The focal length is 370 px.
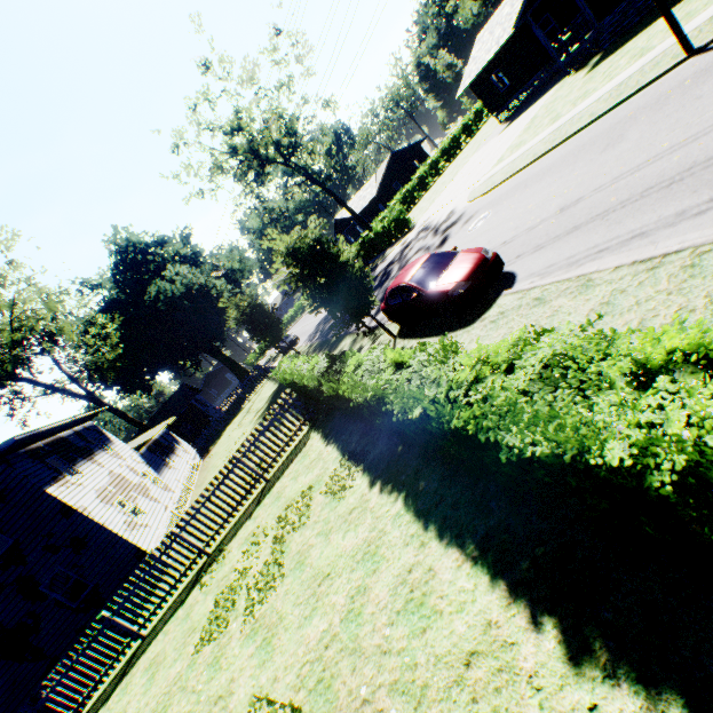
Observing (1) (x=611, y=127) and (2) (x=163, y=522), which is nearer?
(1) (x=611, y=127)

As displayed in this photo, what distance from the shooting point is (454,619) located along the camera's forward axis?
4.20m

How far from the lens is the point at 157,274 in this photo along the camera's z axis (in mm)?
53405

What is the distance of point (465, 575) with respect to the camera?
4489 millimetres

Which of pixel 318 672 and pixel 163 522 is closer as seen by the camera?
pixel 318 672

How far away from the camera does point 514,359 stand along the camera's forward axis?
388cm

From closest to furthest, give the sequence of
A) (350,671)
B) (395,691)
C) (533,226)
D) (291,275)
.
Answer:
(395,691) → (350,671) → (533,226) → (291,275)

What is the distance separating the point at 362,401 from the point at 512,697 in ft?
13.9

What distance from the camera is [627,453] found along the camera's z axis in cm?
216

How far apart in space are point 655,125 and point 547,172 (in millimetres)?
4209

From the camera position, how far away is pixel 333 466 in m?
9.86

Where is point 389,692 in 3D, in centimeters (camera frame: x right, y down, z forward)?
(38, 387, 421)

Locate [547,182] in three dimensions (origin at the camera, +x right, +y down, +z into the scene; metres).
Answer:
(6.37, -5.80, 12.14)

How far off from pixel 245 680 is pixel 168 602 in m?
8.42

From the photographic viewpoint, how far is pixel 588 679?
116 inches

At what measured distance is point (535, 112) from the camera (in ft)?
77.0

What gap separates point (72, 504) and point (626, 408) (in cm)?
1953

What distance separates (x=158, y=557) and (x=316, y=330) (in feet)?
80.8

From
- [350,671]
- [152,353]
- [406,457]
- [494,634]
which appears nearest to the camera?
[494,634]

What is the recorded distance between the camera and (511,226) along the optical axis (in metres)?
12.0

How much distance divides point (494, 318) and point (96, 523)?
17.6 m

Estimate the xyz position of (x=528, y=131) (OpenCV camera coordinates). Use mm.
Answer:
(9900, -12994, 21011)

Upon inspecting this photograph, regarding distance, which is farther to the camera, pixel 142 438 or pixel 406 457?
pixel 142 438
